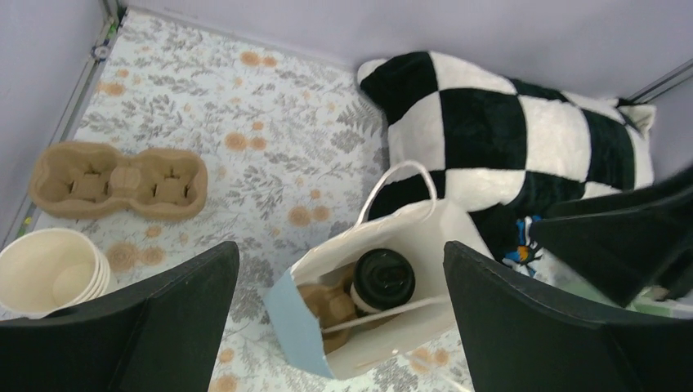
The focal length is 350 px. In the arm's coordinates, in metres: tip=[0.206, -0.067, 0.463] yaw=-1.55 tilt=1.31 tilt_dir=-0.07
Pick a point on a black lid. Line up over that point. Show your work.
Black lid: pixel (383, 273)
Going straight down, the gripper lands at: (247, 323)
Offset right in the image ≈ 0.163 m
Offset up in the image ≈ 0.062 m
Image right, in the arm's axes = (cos(yaw), sin(yaw)) = (cos(-1.55), sin(-1.55)) = (0.021, -1.000)
Image up, in the arm's axes = (-sin(yaw), cos(yaw)) = (1.000, 0.021)
Move = offset right × image right + offset up × image up = 0.163 × (0.021, -1.000) + 0.062 × (1.000, 0.021) = (0.065, -0.162) m
New position = tip + move = (0.206, -0.067) + (0.065, -0.162) = (0.271, -0.229) m
Length of the move = √(0.065² + (-0.162)²) = 0.175 m
Lined up to begin with (within 0.02 m)? 0.175 ≥ 0.02, so no
